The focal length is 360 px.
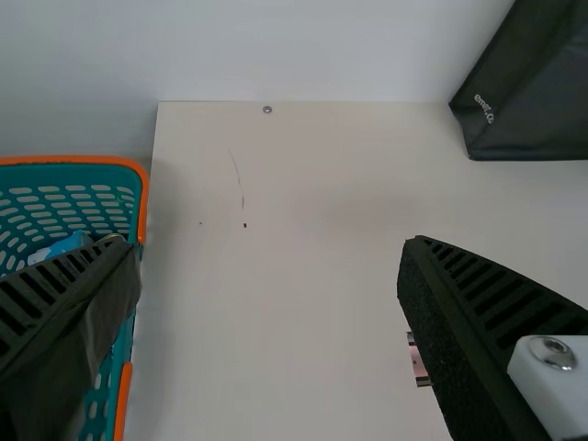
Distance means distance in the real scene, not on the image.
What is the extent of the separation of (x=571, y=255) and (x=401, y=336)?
283 mm

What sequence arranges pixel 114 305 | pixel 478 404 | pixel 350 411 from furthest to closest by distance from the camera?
pixel 350 411 → pixel 114 305 → pixel 478 404

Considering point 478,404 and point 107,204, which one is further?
point 107,204

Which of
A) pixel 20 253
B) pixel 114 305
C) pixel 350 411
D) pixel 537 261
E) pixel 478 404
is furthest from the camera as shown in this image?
pixel 20 253

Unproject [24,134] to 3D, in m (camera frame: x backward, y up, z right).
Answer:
(-0.585, 0.132, -0.445)

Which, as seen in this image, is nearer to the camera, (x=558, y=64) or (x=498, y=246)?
(x=558, y=64)

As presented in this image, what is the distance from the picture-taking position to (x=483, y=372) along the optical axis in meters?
0.068

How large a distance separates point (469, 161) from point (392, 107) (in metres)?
0.152

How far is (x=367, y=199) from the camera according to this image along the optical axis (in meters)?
0.507

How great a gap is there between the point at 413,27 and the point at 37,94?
550mm

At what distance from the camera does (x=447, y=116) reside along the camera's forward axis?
23.64 inches

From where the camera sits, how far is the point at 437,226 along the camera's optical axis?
1.633ft

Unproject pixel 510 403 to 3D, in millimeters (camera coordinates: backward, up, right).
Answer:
(-62, -33, 38)

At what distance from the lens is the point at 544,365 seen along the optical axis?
0.062m

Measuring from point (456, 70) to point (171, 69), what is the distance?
43.4 cm

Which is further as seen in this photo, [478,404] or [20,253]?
[20,253]

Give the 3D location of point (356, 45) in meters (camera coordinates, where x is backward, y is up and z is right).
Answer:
(-0.507, 0.241, 0.088)

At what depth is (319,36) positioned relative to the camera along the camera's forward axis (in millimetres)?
489

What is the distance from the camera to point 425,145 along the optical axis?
0.565 m

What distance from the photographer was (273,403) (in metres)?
0.375

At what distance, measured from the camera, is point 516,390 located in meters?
0.065

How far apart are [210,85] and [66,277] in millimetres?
503

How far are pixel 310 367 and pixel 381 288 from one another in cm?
12.9
